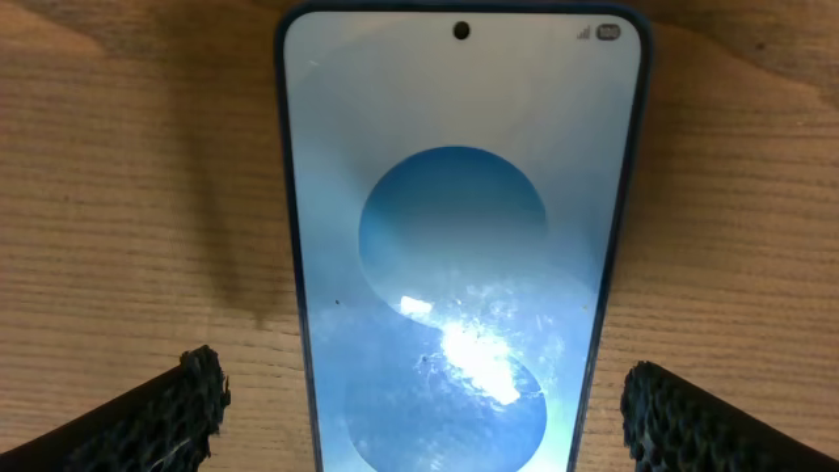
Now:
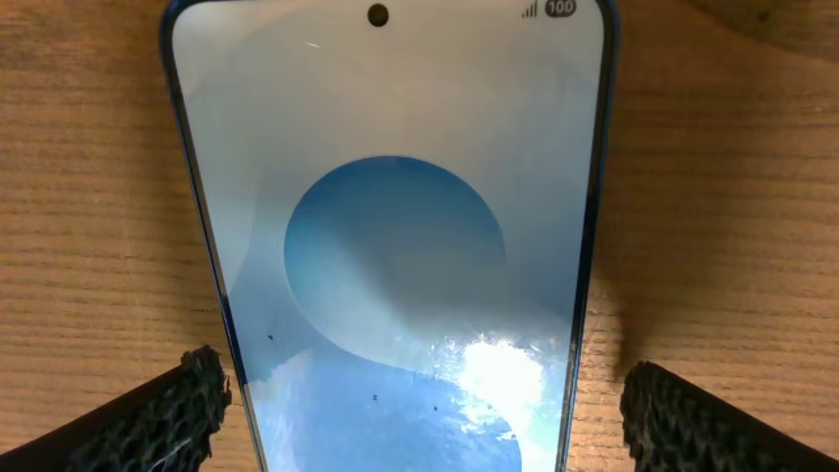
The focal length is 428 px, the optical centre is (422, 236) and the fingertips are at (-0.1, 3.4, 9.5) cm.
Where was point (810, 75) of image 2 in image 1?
[794, 95]
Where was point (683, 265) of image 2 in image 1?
[687, 249]
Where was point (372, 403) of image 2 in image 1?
[420, 364]
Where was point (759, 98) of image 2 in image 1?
[755, 113]
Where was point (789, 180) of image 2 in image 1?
[776, 180]
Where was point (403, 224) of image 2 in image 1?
[463, 205]
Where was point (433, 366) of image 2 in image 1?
[478, 330]
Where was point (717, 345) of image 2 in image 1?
[713, 319]
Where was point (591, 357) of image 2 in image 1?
[608, 328]
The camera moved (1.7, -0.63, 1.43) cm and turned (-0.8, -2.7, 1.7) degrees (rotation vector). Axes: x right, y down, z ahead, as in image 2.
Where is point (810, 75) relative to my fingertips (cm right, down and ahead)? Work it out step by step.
In image 1: (794, 95)
Lens distortion: small, but there's too little parallax to triangulate reliably
Estimated depth ≈ 7.5 cm
Right of the camera = (x - centre x) × depth / focal length = (810 - 422) × 7.5 / 428 = 6.8 cm
Down from the camera = (y - centre y) × depth / focal length = (75 - 236) × 7.5 / 428 = -2.8 cm
Offset = (right, down, depth) - fingertips = (6.8, -2.8, 7.5) - (-0.1, 3.4, 9.5) = (6.9, -6.2, -2.0) cm
If I closed now, would that point be between the fingertips? no
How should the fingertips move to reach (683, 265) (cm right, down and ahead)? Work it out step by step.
In image 1: (687, 249)
Lens distortion: small
With the camera's turn undone = (687, 249) rotated by (0.8, 2.7, -1.7) degrees = (716, 235)
Shift in x = 716 - 683 = 33 px
Pixels from centre = 716 - 422 = 294 px
Depth = (focal length × move right - pixels from centre × move ahead) / shift = (428 × 1.7 - 294 × 1.43) / 33 = (727.6 - 420.42) / 33 = 307.18 / 33 = 9.3 cm
Right of the camera = (x - centre x) × depth / focal length = (683 - 422) × 9.3 / 428 = 5.7 cm
Down from the camera = (y - centre y) × depth / focal length = (265 - 236) × 9.3 / 428 = 0.6 cm
Offset = (right, down, depth) - fingertips = (5.7, 0.6, 9.3) - (-0.1, 3.4, 9.5) = (5.8, -2.8, -0.2) cm
If I closed now, would that point be between the fingertips? no
